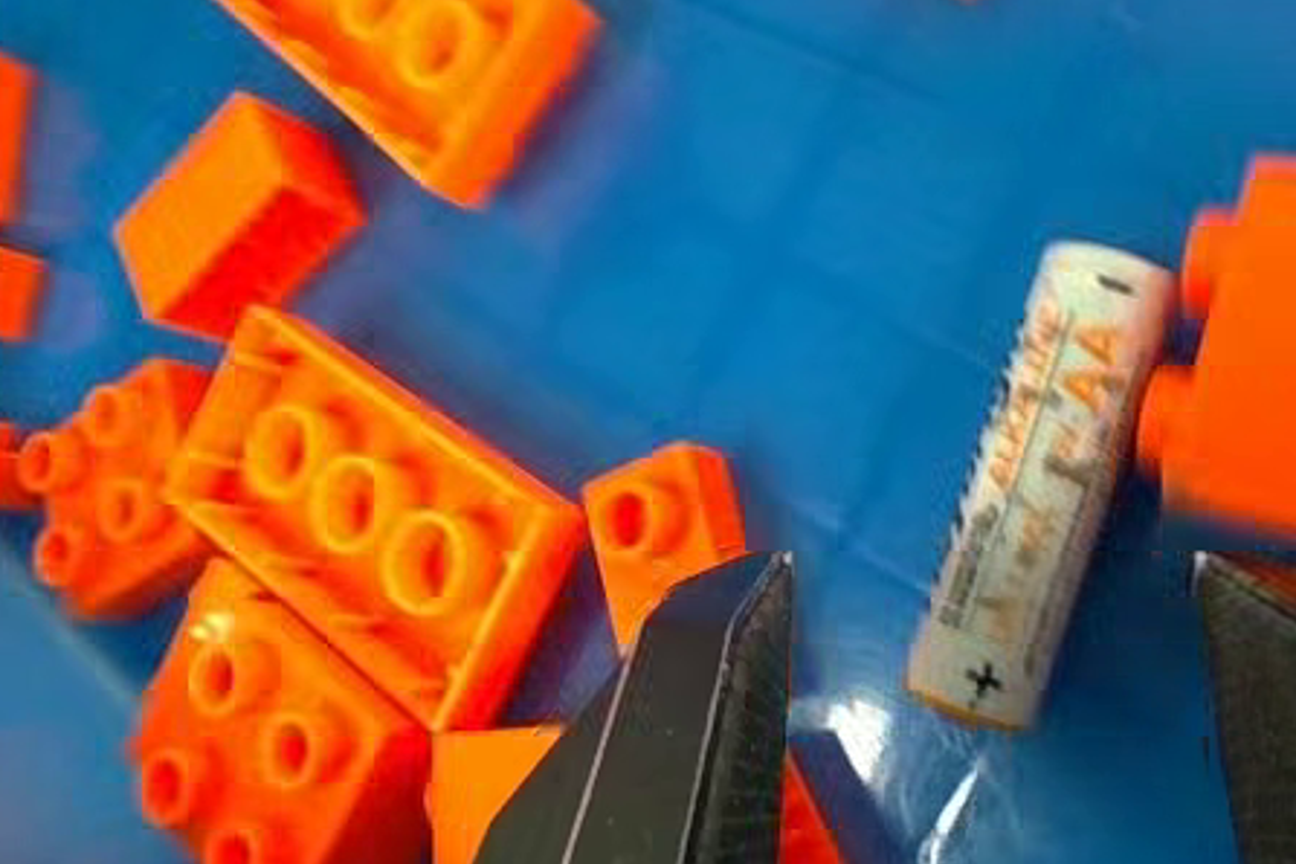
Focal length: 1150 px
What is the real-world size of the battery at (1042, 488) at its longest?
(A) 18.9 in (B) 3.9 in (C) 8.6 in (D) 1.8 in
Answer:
(D) 1.8 in
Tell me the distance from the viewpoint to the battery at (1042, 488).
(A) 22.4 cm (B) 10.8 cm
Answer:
(B) 10.8 cm
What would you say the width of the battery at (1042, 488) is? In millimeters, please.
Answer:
13 mm
